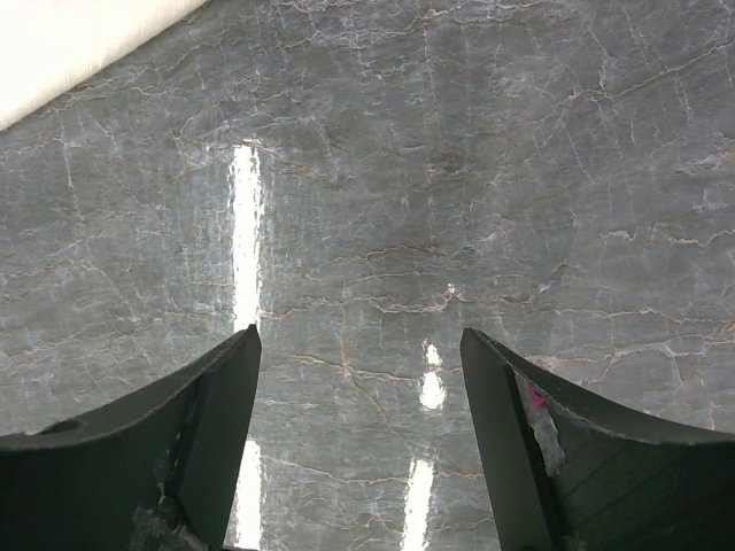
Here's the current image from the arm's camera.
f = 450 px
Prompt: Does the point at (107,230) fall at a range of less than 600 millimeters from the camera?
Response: Yep

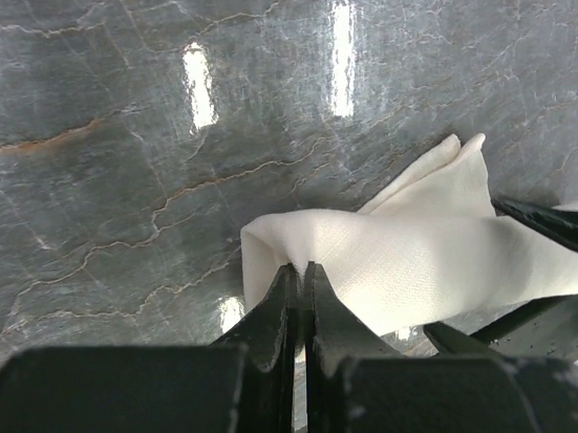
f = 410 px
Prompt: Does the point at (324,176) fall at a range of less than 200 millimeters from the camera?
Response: Yep

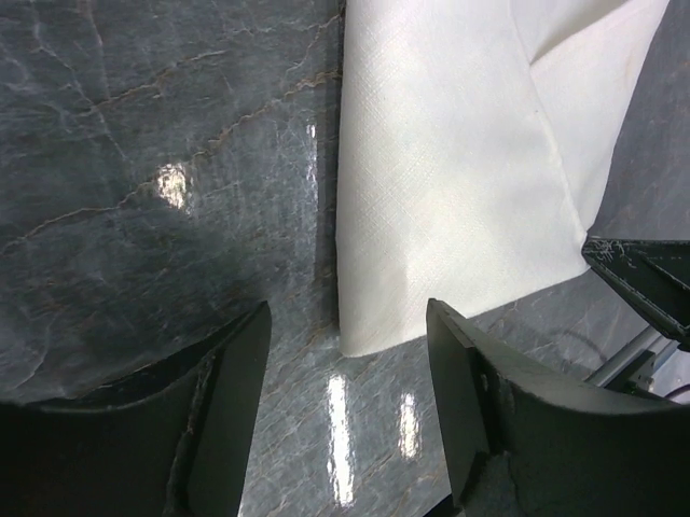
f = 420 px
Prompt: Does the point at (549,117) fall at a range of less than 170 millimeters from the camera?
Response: Nope

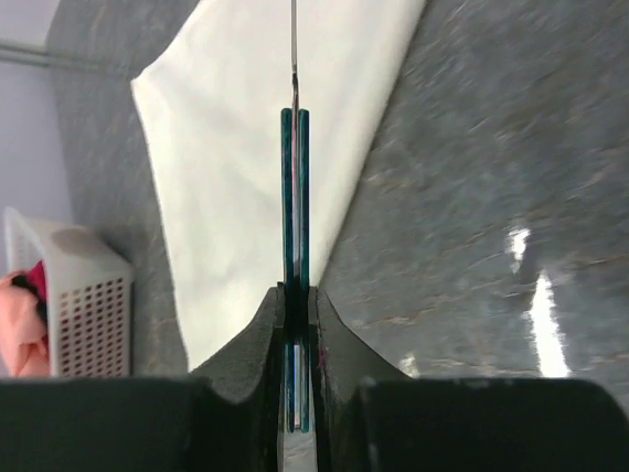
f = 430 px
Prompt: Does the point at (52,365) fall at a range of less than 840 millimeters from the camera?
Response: Yep

